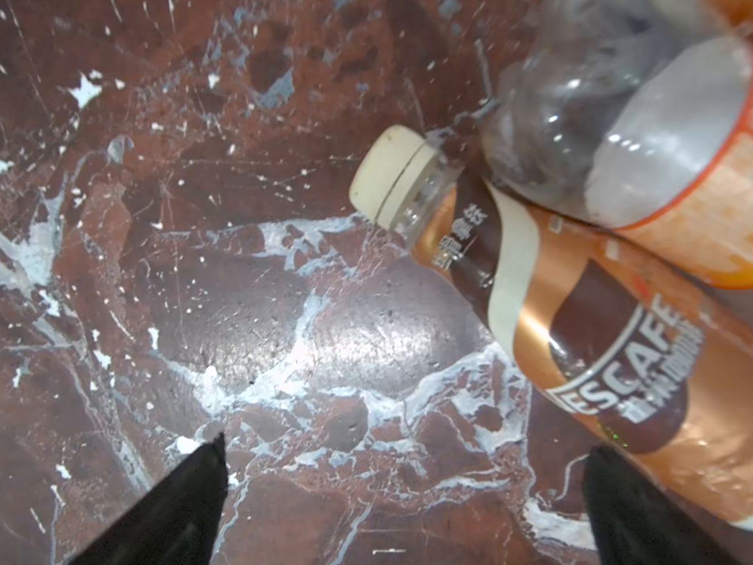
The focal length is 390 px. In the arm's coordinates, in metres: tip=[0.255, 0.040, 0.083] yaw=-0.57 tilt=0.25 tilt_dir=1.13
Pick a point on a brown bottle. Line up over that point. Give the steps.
Brown bottle: at (617, 336)
Spot straight below the gripper: (410, 322)
Error right in the image ≈ 0.060 m
Error up in the image ≈ 0.021 m (measured parallel to the ground, though from here the point appears below the landing spot)
Image right, in the arm's axes = (cos(yaw), sin(yaw)) = (cos(-0.57), sin(-0.57)) = (0.842, -0.540)
Image up, in the arm's axes = (-sin(yaw), cos(yaw)) = (0.540, 0.842)
Move = error right × image right + error up × image up = 0.060 × (0.842, -0.540) + 0.021 × (0.540, 0.842) = (0.062, -0.015) m
New position = tip + move = (0.255, 0.040) + (0.062, -0.015) = (0.317, 0.025) m
Distance to move = √(0.062² + (-0.015)²) = 0.064 m
Lined up already (within 0.02 m)? 0.064 ≥ 0.02, so no
